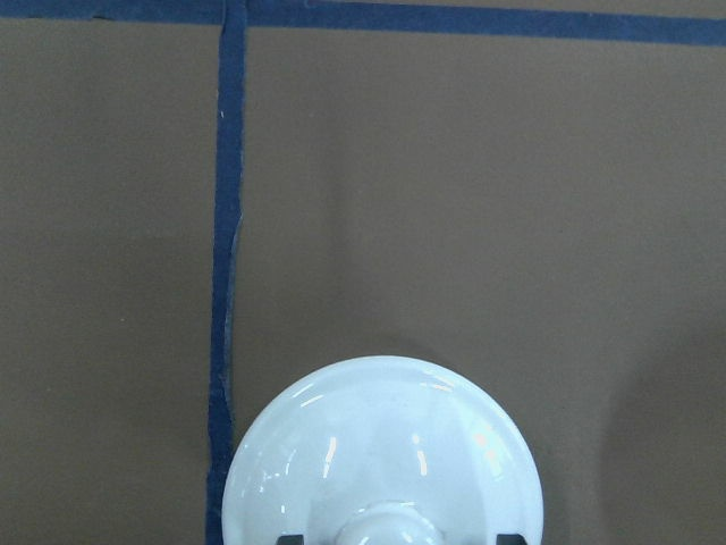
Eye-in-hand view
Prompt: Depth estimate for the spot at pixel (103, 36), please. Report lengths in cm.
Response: 18.8 cm

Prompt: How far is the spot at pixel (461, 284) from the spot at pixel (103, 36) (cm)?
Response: 15.6 cm

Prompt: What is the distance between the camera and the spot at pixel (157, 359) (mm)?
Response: 192 mm

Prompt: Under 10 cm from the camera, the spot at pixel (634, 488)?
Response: no

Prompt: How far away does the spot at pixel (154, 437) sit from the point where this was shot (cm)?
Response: 19.3 cm

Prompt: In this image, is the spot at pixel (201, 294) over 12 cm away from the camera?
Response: yes

